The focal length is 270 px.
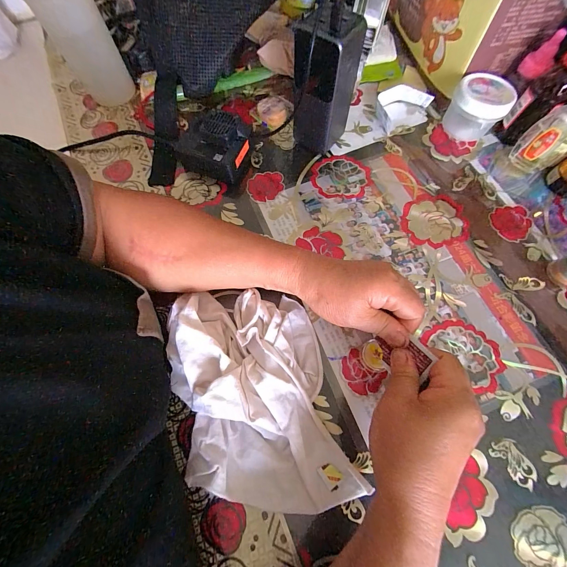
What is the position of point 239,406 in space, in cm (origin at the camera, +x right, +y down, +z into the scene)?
(-3.6, 10.0, 22.1)

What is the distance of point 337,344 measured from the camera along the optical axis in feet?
0.903

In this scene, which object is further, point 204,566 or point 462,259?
point 462,259

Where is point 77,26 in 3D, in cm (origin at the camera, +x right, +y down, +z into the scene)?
(-24.5, -30.6, 32.2)

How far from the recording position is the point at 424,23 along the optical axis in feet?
1.151

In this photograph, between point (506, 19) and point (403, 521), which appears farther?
point (506, 19)

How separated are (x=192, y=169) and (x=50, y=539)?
1.223ft

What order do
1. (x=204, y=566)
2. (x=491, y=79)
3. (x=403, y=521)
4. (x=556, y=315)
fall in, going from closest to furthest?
(x=403, y=521)
(x=204, y=566)
(x=556, y=315)
(x=491, y=79)

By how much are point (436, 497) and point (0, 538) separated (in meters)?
0.288

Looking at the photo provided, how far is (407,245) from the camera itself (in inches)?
12.35

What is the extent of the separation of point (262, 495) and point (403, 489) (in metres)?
0.124

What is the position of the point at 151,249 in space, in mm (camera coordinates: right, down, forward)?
(-118, -30, 241)

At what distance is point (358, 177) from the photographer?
0.347 m

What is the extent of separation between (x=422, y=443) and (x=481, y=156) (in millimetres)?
365

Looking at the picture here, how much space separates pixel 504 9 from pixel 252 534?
0.560 metres

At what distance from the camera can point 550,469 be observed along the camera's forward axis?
0.764 feet

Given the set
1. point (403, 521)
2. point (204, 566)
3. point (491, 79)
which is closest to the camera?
point (403, 521)

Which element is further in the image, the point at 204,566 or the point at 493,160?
the point at 493,160

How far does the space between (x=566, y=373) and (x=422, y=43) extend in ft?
1.426

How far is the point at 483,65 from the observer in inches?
13.00

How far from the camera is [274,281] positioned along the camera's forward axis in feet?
0.800

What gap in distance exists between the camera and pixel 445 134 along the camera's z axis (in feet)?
1.209

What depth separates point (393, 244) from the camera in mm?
314
